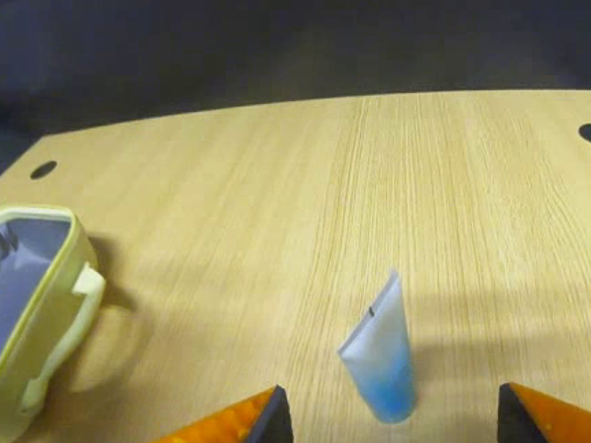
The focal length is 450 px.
the surface at (282,254) z-depth - 38.5 centimeters
the surface at (489,104) z-depth - 51.3 centimeters
camera-to-surface at (81,414) distance - 29.2 centimeters
distant one of the surface at (408,315), the surface at (465,207) - The surface at (465,207)
farther target (the surface at (490,241), the surface at (266,256)) - The surface at (266,256)
the surface at (282,254) ↔ the surface at (465,207) distance - 17.2 centimeters
